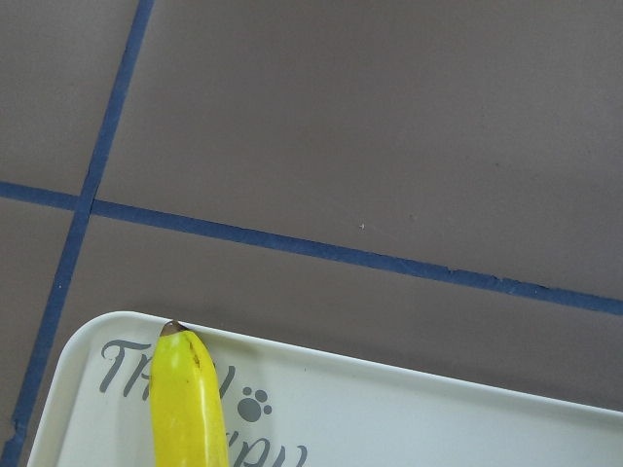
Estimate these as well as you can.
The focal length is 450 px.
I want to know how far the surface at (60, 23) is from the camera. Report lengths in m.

0.309 m

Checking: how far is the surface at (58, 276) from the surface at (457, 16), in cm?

32.4 cm

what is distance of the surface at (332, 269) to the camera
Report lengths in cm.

28.7 cm

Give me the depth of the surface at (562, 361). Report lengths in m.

0.284 m

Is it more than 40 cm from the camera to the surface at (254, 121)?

no

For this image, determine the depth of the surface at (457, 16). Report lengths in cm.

33.0 cm

